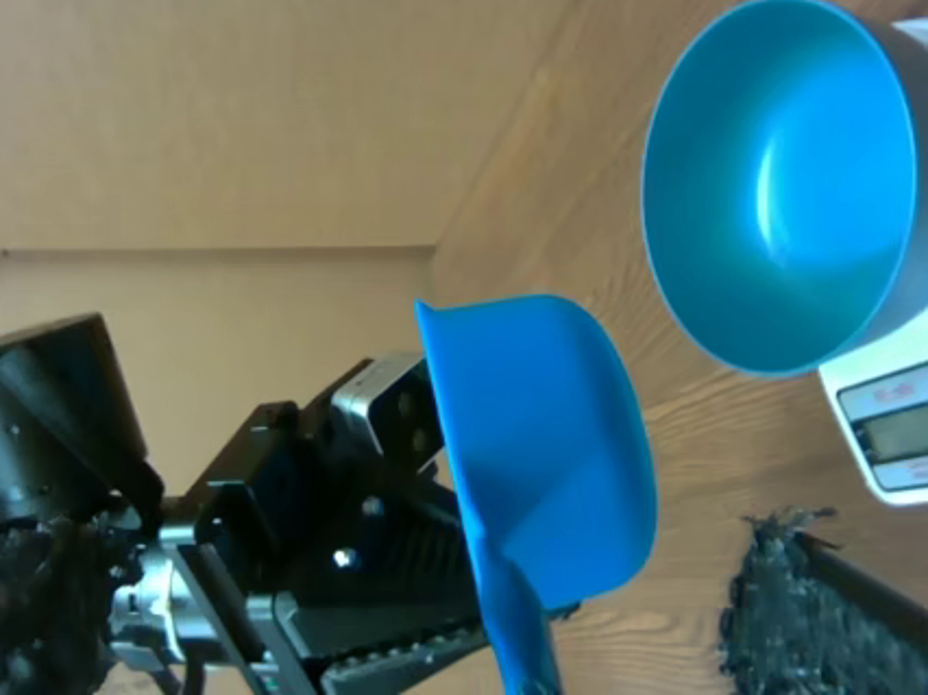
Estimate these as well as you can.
Operator: Ignoring left-right and up-down, how far ahead of the fingers along the tool axis is the blue bowl at (815, 153) (m)? Digits only.
Robot: 0.287
Operator: Does the TCP fall short of the small blue scoop at (530, 378) after 0.09 metres along its heading?
Robot: No.
Operator: lateral offset of the small blue scoop at (530, 378) from the end effector's fingertips. I need it in m. Digits only. Count right as positive.
Robot: +0.022
Operator: how much left or right till im lined up with the blue bowl at (815, 153)
I need it in m. Digits only. Use signs: + is right.
Robot: +0.195
